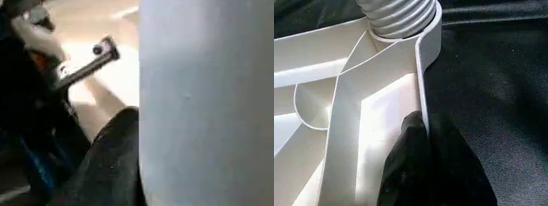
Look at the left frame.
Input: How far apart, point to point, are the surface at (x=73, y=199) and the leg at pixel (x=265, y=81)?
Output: roughly 0.038 meters
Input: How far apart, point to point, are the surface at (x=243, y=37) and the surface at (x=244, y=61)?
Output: roughly 0.003 meters
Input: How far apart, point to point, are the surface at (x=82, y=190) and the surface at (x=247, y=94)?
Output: roughly 0.033 meters
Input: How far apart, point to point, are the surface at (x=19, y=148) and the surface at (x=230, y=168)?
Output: roughly 0.202 meters
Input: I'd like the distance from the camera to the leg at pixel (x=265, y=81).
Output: roughly 0.051 meters
